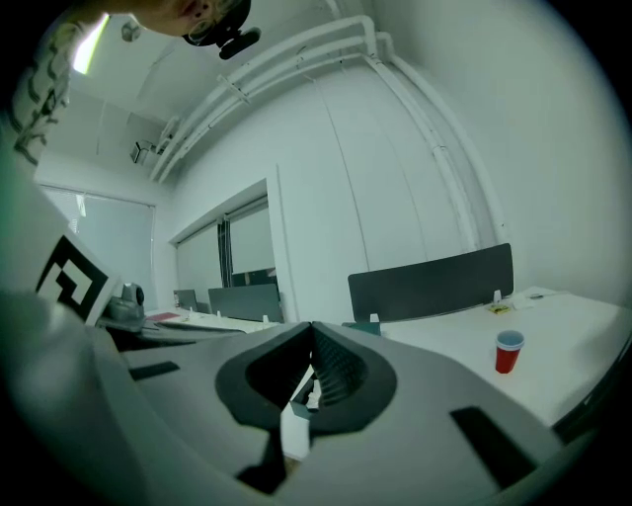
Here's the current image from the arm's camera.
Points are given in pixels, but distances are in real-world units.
Quick check: how far is the point at [224, 283] from the point at [278, 235]? Roughly is fine.
The 3D distance between the point at [224, 283] and the point at [278, 235] comes to 95 cm.
Quick check: how far is the point at [234, 271] from the point at [180, 302]? Roughly is fine.
The 3D distance between the point at [234, 271] and the point at [180, 302] comes to 105 cm.
Quick check: how far is the point at [296, 185] from the point at [262, 192]? Roughly is fine.
The 3D distance between the point at [296, 185] and the point at [262, 192] comes to 42 cm.
Need the closer of the point at [262, 192] and the point at [278, 235] to the camera.
Between the point at [262, 192] and the point at [278, 235], the one more in the foreground is the point at [278, 235].
